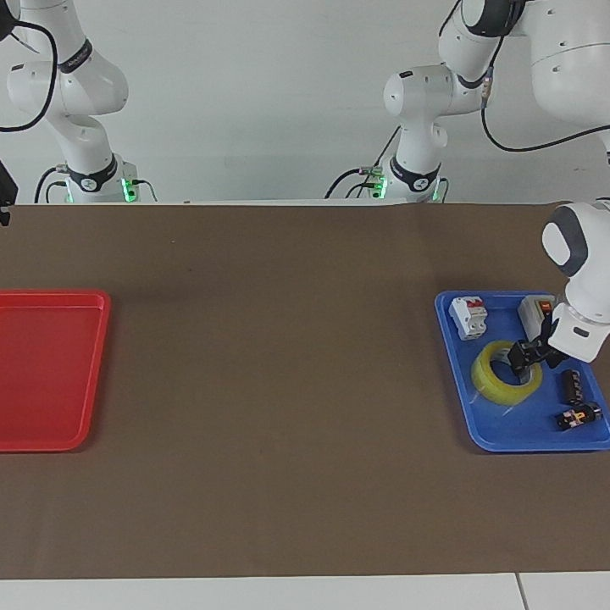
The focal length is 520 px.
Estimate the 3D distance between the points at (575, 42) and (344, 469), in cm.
72.3
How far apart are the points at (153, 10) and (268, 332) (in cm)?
104.1
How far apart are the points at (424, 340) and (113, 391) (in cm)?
60.8
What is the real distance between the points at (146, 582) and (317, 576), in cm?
25.5
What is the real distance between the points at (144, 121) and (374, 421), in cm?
131.7
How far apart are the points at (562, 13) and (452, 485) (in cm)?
72.9
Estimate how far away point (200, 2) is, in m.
1.460
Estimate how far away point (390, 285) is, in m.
1.112
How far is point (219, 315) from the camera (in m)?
1.056
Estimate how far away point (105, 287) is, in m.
1.095
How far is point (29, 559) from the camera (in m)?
0.789
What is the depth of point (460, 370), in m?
0.965
